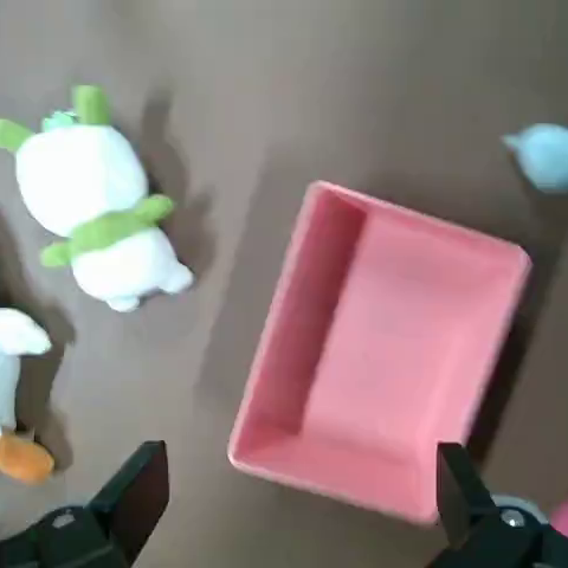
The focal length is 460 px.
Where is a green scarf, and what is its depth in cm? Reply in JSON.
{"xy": [111, 227], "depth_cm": 49.1}
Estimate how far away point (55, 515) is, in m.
0.10
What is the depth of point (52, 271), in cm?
57.9
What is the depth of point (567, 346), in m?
0.59
